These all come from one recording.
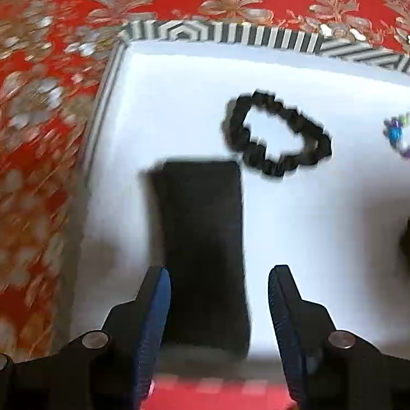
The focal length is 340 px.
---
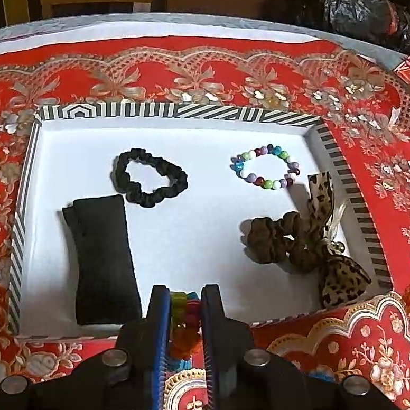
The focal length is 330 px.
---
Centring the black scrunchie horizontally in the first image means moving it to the left.
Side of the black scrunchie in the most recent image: left.
